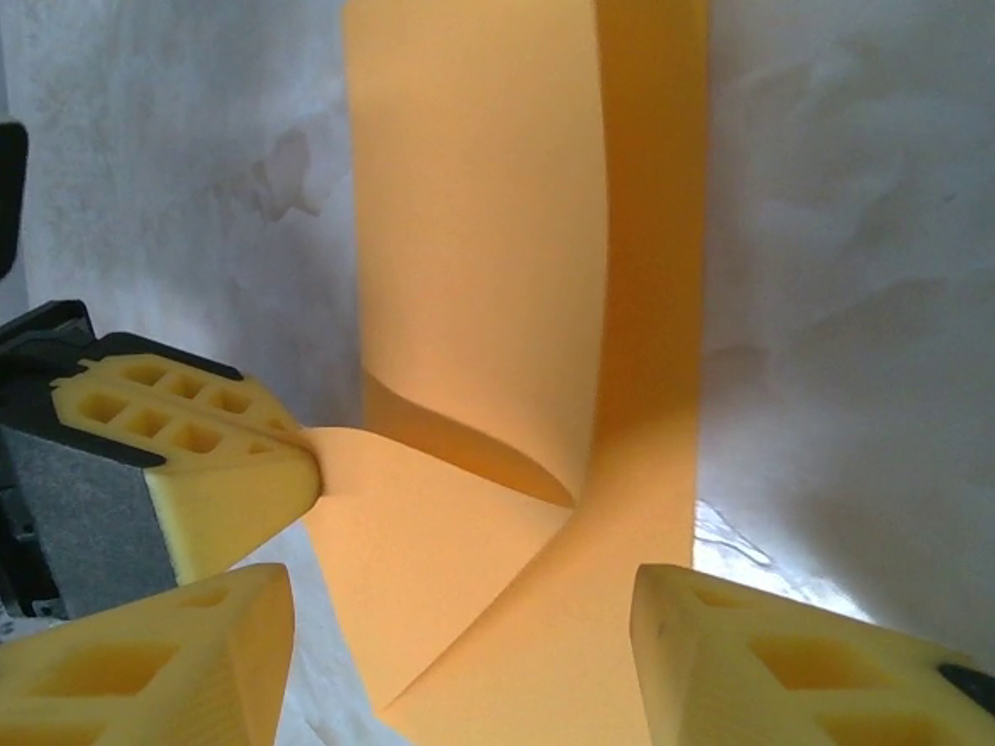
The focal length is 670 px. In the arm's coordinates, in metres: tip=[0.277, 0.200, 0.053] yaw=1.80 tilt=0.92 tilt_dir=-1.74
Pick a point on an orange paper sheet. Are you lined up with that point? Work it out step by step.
Orange paper sheet: at (524, 66)
Where the gripper would land if it went straight down: (641, 522)
Offset right in the image ≈ -0.029 m
Offset up in the image ≈ 0.085 m
Image right, in the arm's axes = (cos(yaw), sin(yaw)) = (cos(1.80), sin(1.80)) = (-0.227, 0.974)
Image up, in the arm's axes = (-sin(yaw), cos(yaw)) = (-0.974, -0.227)
Move = offset right × image right + offset up × image up = -0.029 × (-0.227, 0.974) + 0.085 × (-0.974, -0.227) = (-0.076, -0.048) m
New position = tip + move = (0.277, 0.200) + (-0.076, -0.048) = (0.201, 0.152) m
Distance to move = √((-0.076)² + (-0.048)²) = 0.090 m
Lined up (within 0.02 m)? 0.090 ≥ 0.02, so no
